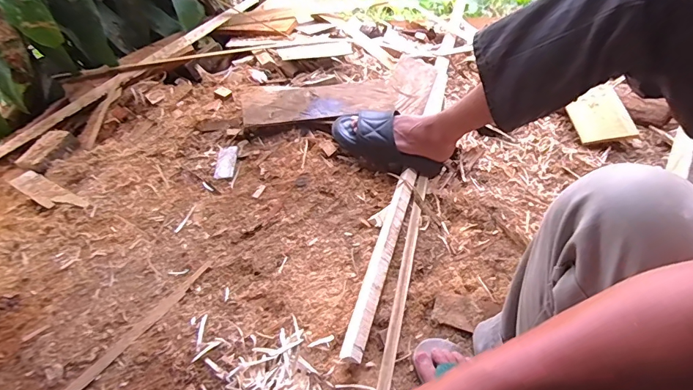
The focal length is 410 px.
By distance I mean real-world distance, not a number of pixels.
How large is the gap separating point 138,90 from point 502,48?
3.043 feet

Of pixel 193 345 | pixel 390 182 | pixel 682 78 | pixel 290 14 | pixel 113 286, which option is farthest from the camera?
pixel 290 14

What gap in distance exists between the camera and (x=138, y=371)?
2.320 ft

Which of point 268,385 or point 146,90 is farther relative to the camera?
point 146,90

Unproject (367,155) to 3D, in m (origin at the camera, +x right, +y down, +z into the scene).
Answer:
(0.049, -0.091, 0.950)

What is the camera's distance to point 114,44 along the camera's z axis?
115.3 cm

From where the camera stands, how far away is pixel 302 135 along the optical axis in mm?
1013

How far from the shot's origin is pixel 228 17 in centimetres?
127.3

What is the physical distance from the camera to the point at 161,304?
78.0 centimetres

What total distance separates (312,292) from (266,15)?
104.3 centimetres

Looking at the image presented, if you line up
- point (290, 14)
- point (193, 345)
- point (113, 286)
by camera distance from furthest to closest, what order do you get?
point (290, 14)
point (113, 286)
point (193, 345)

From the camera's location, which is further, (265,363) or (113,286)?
(113,286)

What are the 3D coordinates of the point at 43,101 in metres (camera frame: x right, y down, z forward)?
(-0.842, -0.260, 1.149)

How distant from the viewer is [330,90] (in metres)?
1.07

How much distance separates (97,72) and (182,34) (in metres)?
0.25

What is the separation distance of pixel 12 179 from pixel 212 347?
70.2cm

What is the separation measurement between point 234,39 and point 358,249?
882mm

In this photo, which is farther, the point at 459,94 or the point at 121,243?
the point at 459,94

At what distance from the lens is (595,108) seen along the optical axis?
3.409 ft

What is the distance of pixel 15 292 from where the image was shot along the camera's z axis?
773 mm

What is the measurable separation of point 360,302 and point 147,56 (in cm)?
93.2

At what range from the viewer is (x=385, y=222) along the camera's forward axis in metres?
0.85

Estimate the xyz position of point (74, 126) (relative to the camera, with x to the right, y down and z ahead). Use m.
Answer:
(-0.737, -0.186, 1.119)
